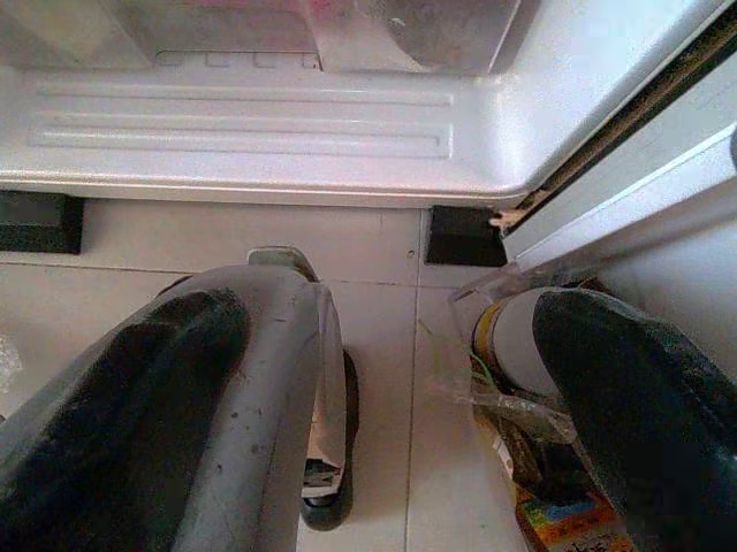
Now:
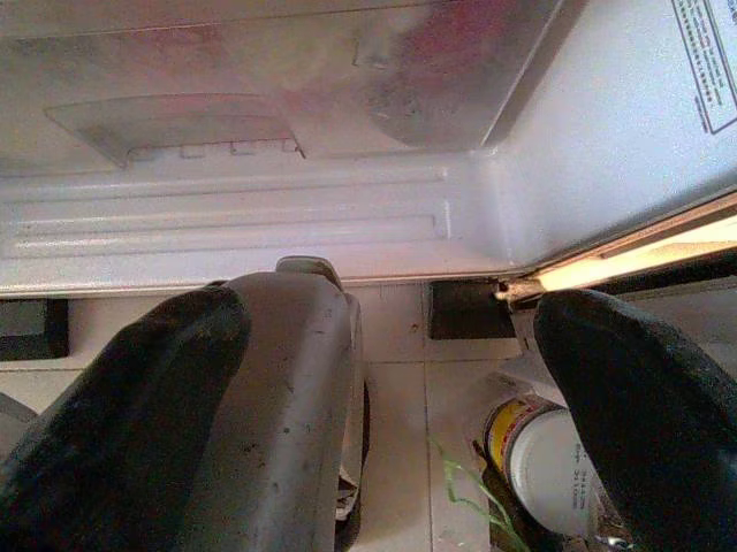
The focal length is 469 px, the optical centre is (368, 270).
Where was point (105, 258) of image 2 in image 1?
[127, 152]
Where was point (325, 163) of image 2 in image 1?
[341, 80]
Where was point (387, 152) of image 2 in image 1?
[400, 73]
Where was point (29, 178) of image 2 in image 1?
[61, 72]
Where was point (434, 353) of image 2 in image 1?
[428, 278]
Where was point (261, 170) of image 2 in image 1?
[281, 82]
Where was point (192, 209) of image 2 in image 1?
[213, 113]
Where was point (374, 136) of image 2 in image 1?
[390, 54]
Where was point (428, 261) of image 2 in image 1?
[429, 179]
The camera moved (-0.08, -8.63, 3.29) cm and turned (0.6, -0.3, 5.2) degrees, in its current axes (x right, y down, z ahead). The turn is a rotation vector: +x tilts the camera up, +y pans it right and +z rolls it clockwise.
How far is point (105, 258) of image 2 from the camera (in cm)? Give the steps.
In image 1: (127, 152)
Lens distortion: small
Corrected for the turn = (127, 152) rotated by (-0.6, 0.3, -5.2) degrees = (121, 180)
Disparity in y = 180 - 258 = -78 px
Pixels from centre = 180 - 270 = -90 px
Depth = (focal length · move down - pixels from centre · move ahead) / disparity = (469 · (-8.63) - (-90) · 3.29) / (-78) = (-4047.47 - (-296.1)) / (-78) = -3751.37 / (-78) = 48.1 cm
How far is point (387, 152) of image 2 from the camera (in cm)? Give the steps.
In image 1: (400, 73)
Lens distortion: small
Corrected for the turn = (400, 73) rotated by (-0.6, 0.3, -5.2) degrees = (385, 77)
Disparity in y = 77 - 152 = -75 px
Pixels from centre = 77 - 270 = -193 px
Depth = (focal length · move down - pixels from centre · move ahead) / disparity = (469 · (-8.63) - (-193) · 3.29) / (-75) = (-4047.47 - (-634.97)) / (-75) = -3412.5 / (-75) = 45.5 cm
